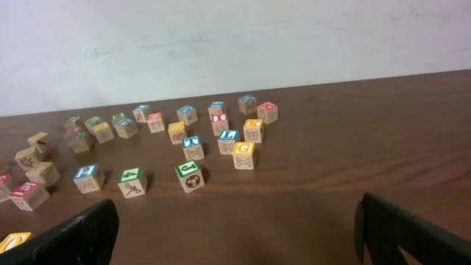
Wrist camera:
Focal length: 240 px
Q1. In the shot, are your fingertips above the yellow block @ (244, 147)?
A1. no

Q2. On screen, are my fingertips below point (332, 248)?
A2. no

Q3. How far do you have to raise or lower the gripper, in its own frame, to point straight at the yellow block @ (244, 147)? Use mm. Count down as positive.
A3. 98

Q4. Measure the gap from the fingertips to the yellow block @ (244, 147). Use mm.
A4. 261

